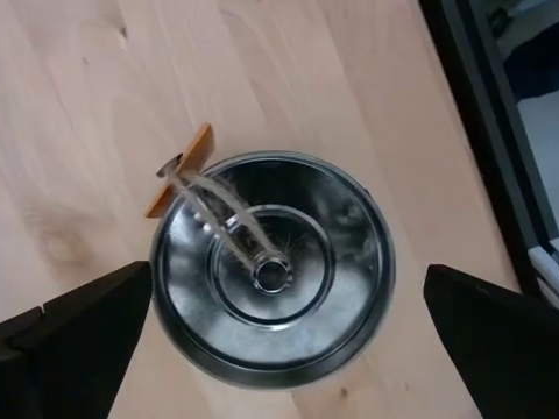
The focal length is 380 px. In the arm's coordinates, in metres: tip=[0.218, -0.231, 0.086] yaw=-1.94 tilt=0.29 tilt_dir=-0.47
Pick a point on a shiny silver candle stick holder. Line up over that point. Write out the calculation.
Shiny silver candle stick holder: at (271, 274)
Spot straight below the gripper: (285, 277)
Offset right in the picture ≈ -0.004 m
Offset up in the picture ≈ 0.001 m
Picture right, in the arm's axes = (cos(yaw), sin(yaw)) = (cos(-1.94), sin(-1.94)) = (-0.361, -0.933)
Picture up, in the arm's axes = (-sin(yaw), cos(yaw)) = (0.933, -0.361)
Move = offset right · picture right + offset up · picture up = -0.004 · (-0.361, -0.933) + 0.001 · (0.933, -0.361) = (0.002, 0.003) m
Goal = tip + move = (0.218, -0.231) + (0.002, 0.003) = (0.220, -0.228) m
Length of the move = √(0.002² + 0.003²) = 0.004 m
Lined up to begin with (within 0.02 m)? 0.004 < 0.02, so yes
